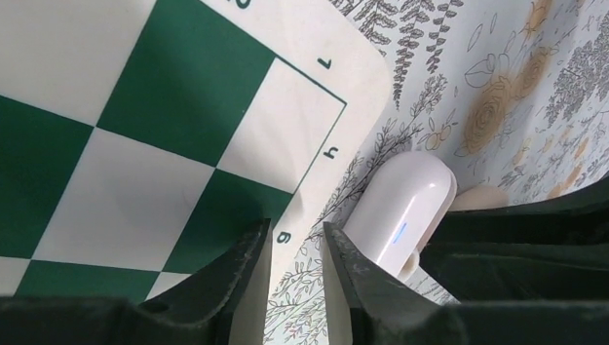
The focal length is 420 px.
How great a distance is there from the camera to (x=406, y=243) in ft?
0.57

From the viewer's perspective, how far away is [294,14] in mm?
118

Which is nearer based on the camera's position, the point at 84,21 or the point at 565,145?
the point at 84,21

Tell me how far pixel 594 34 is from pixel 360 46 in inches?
8.68

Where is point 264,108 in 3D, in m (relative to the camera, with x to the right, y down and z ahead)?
(-0.012, -0.019, 0.126)

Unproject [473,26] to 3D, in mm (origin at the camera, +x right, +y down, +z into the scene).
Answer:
(72, -62, 179)

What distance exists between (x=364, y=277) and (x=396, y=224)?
8.1 centimetres

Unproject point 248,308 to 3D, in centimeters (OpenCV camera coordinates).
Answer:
(-1.2, 2.8, 8.7)

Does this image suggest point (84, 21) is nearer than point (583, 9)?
Yes

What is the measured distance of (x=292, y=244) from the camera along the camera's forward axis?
0.17 m

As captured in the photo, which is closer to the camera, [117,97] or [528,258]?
[117,97]

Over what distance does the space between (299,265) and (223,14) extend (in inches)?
4.32

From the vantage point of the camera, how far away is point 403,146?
0.19 metres

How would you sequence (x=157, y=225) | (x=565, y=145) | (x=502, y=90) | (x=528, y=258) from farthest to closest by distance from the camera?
(x=565, y=145), (x=502, y=90), (x=528, y=258), (x=157, y=225)

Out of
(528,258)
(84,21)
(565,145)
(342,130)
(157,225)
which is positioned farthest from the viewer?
(565,145)

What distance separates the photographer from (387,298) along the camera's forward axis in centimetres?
7.8

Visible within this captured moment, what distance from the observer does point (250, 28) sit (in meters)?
0.11

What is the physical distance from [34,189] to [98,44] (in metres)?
0.04

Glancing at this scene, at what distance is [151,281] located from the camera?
0.13m

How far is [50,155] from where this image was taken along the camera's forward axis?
0.09 m

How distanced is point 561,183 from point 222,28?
0.39 metres

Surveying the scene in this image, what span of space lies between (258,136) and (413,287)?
0.19 metres

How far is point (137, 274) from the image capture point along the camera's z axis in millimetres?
124
